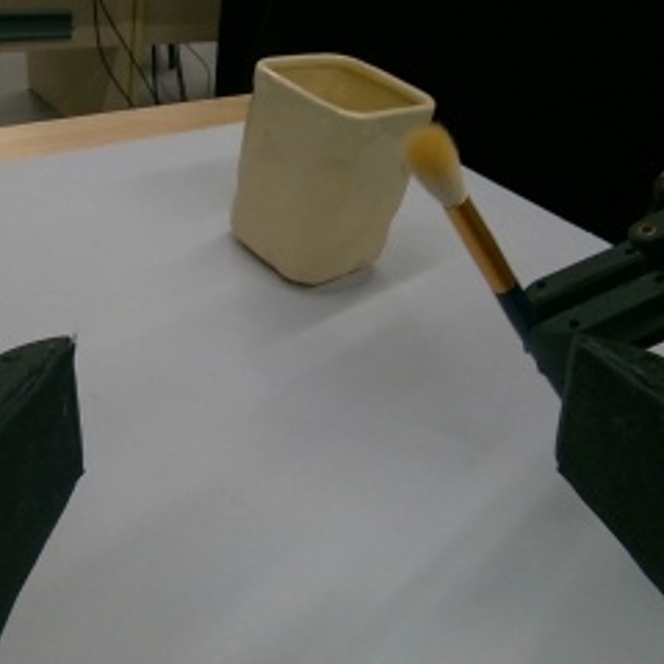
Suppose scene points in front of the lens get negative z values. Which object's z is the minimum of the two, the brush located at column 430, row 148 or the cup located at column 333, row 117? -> the cup
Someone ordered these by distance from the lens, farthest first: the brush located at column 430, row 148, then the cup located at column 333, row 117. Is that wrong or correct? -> wrong
